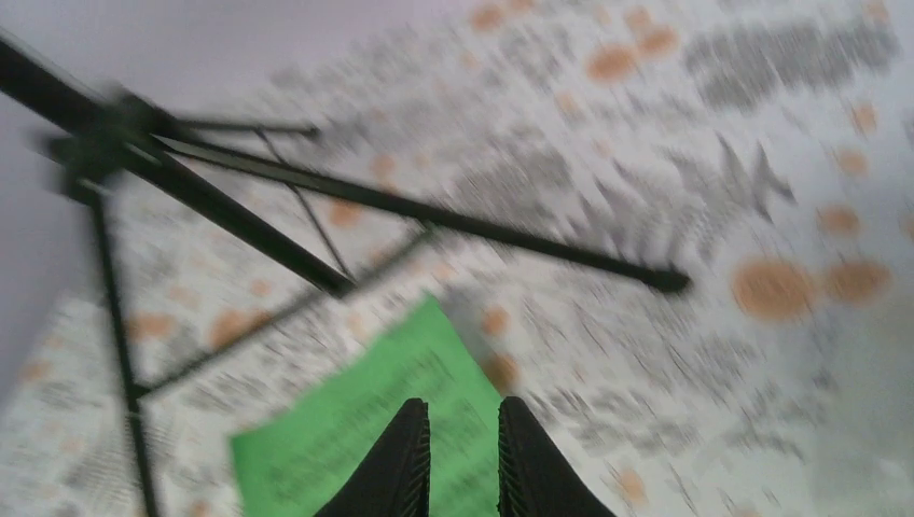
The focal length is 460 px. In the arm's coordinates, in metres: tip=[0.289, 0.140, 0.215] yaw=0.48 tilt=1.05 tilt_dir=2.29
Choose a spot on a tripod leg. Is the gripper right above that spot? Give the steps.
Tripod leg: at (132, 387)
Going straight down, the gripper lands at: (620, 506)
Gap right in the image ≈ -0.262 m
Gap up in the image ≈ 0.063 m
Image right, in the arm's axes = (cos(yaw), sin(yaw)) = (cos(0.48), sin(0.48)) = (0.887, 0.462)
Image up, in the arm's axes = (-sin(yaw), cos(yaw)) = (-0.462, 0.887)
Move = gap right × image right + gap up × image up = -0.262 × (0.887, 0.462) + 0.063 × (-0.462, 0.887) = (-0.262, -0.065) m
New position = tip + move = (0.289, 0.140) + (-0.262, -0.065) = (0.027, 0.075) m
Length of the move = √((-0.262)² + (-0.065)²) = 0.270 m
Lined up (within 0.02 m)? 0.270 ≥ 0.02, so no
